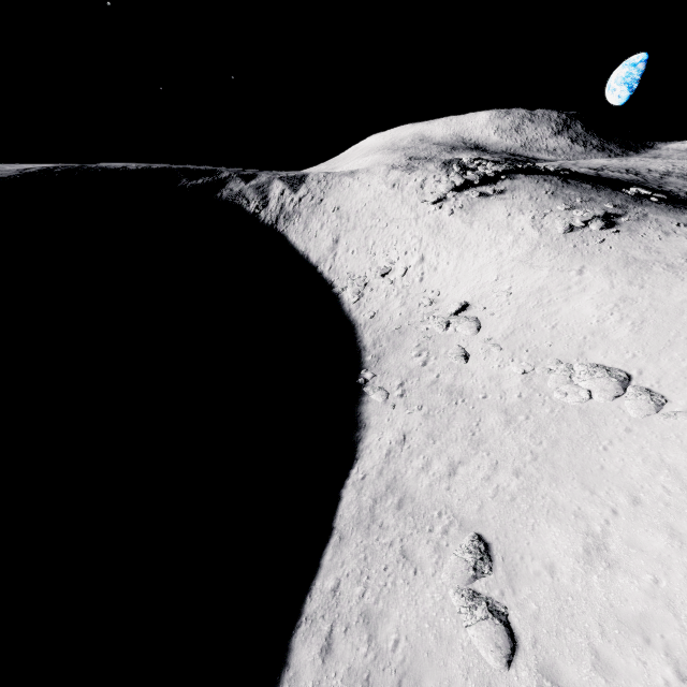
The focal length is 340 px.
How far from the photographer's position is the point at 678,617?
7.42 meters

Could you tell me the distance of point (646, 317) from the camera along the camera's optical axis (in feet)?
57.7

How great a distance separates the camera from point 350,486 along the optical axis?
14.1m

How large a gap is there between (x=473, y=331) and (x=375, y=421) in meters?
9.42

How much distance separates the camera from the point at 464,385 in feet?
60.5

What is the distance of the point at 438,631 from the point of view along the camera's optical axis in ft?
27.7

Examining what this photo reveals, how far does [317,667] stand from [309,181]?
154 ft

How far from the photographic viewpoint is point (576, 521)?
10203 millimetres

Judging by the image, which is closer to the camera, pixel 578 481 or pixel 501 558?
pixel 501 558

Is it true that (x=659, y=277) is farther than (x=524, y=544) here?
Yes

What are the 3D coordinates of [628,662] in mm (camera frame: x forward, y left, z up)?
(7016, -5821, -6522)

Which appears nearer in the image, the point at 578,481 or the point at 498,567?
the point at 498,567

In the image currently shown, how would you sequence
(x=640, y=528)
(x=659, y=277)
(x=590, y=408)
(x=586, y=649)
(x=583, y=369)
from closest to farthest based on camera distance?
(x=586, y=649) → (x=640, y=528) → (x=590, y=408) → (x=583, y=369) → (x=659, y=277)

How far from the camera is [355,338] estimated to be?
26.3 m

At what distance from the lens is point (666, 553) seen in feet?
28.4

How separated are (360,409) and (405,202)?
1032 inches

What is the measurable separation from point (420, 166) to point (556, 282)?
84.5 feet

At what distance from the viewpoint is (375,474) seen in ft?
47.5

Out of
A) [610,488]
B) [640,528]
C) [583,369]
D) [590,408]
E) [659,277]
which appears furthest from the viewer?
[659,277]

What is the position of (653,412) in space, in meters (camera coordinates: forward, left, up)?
(12.71, -11.46, -2.56)

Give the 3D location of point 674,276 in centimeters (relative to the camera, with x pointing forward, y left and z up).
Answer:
(1948, -1878, 381)

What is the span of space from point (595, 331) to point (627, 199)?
2081 centimetres

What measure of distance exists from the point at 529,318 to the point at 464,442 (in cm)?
1089
